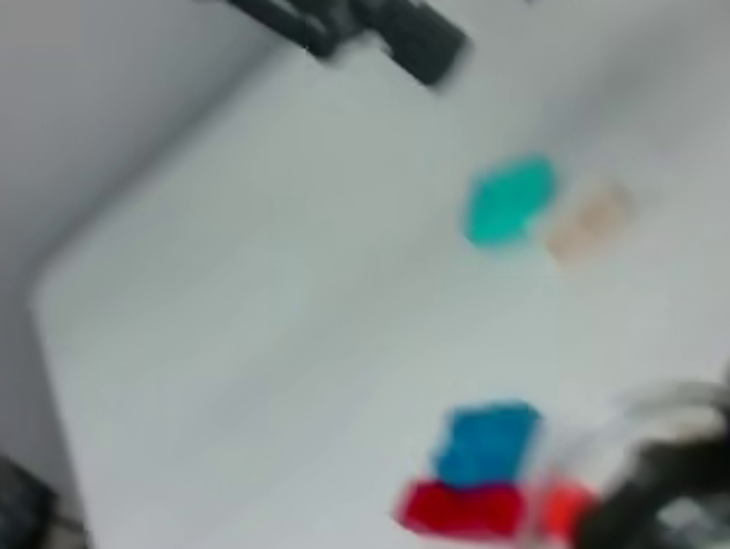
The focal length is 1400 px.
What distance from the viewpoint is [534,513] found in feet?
1.25

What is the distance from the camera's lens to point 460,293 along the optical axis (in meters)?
0.55

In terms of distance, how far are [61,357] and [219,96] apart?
194mm

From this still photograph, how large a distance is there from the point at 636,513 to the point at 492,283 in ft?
0.55

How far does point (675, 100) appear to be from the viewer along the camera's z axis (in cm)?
54.4

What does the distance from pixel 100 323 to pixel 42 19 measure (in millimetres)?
179

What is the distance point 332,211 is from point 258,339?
7.4 centimetres

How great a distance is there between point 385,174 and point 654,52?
13.7 centimetres

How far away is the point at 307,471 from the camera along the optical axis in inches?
21.27

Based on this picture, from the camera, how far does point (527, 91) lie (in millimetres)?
618

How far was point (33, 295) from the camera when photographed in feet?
2.85

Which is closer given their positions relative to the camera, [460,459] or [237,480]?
[460,459]

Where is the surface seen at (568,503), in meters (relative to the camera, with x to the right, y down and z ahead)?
(0.056, 0.063, 0.386)

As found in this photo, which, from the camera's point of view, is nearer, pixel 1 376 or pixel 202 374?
pixel 202 374

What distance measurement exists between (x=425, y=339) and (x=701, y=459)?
0.18m

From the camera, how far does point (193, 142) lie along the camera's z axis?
2.689 feet

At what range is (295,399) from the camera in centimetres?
57.8

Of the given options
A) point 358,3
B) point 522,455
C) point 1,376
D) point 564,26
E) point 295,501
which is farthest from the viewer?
point 1,376

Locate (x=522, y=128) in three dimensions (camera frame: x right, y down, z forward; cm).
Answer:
(6.7, -6.2, 60.1)

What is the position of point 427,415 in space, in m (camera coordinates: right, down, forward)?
(0.023, 0.052, 0.515)

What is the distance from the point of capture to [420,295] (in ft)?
1.87

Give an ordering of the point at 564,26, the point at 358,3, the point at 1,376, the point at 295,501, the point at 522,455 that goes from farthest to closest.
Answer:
the point at 1,376 > the point at 564,26 > the point at 295,501 > the point at 522,455 > the point at 358,3

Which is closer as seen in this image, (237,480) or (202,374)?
(237,480)
